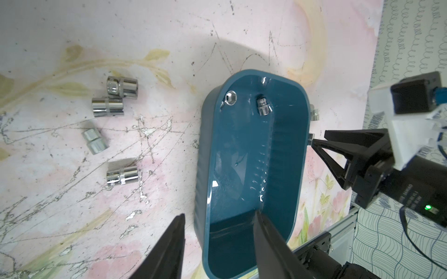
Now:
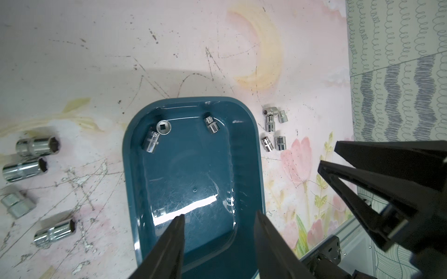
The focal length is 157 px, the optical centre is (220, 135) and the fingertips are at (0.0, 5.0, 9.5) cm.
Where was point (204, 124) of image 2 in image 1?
[256, 104]
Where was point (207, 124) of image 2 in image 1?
[260, 105]
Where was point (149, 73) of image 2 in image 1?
[221, 42]
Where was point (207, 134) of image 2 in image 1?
[256, 115]
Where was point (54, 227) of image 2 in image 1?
[123, 171]
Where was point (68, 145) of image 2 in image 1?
[143, 94]
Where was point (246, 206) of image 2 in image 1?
[276, 189]
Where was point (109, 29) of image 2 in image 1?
out of view
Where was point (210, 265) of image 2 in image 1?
[238, 235]
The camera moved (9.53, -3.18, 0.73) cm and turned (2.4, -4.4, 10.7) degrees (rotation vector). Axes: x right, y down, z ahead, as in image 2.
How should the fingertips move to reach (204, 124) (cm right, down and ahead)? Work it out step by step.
Match in image 1: (256, 104)
Lens distortion: small
Corrected for the turn = (256, 104) rotated by (-2.4, 4.4, -10.7) degrees = (263, 103)
Shift in x = 263 − 204 = 59 px
Pixels from centre = 263 − 220 = 43 px
Depth = (focal length × move right − pixels from centre × move ahead) ÷ shift = (157 × 9.53 − 43 × 0.73) ÷ 59 = (1496.21 − 31.39) ÷ 59 = 1464.82 ÷ 59 = 24.8 cm
Right of the camera = (x − centre x) × depth ÷ focal length = (204 − 220) × 24.8 ÷ 157 = -2.5 cm
Down from the camera = (y − centre y) × depth ÷ focal length = (124 − 135) × 24.8 ÷ 157 = -1.7 cm
Offset = (right, down, depth) − fingertips = (-2.5, -1.7, 24.8) − (0.0, 5.0, 9.5) = (-2.5, -6.7, 15.3) cm
Is that point where the fingertips would close? no
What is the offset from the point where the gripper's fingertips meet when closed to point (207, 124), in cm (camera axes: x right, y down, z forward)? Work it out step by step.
Match in image 1: (260, 105)
Lens distortion: small
Corrected for the turn = (260, 105) rotated by (-2.4, 4.4, -10.7) degrees = (267, 103)
Shift in x = 267 − 207 = 60 px
Pixels from centre = 267 − 220 = 47 px
Depth = (focal length × move right − pixels from centre × move ahead) ÷ shift = (157 × 9.53 − 47 × 0.73) ÷ 60 = (1496.21 − 34.31) ÷ 60 = 1461.9 ÷ 60 = 24.4 cm
Right of the camera = (x − centre x) × depth ÷ focal length = (207 − 220) × 24.4 ÷ 157 = -2.0 cm
Down from the camera = (y − centre y) × depth ÷ focal length = (124 − 135) × 24.4 ÷ 157 = -1.7 cm
Offset = (right, down, depth) − fingertips = (-2.0, -1.7, 24.4) − (0.0, 5.0, 9.5) = (-2.0, -6.7, 14.9) cm
Is that point where the fingertips would close? no
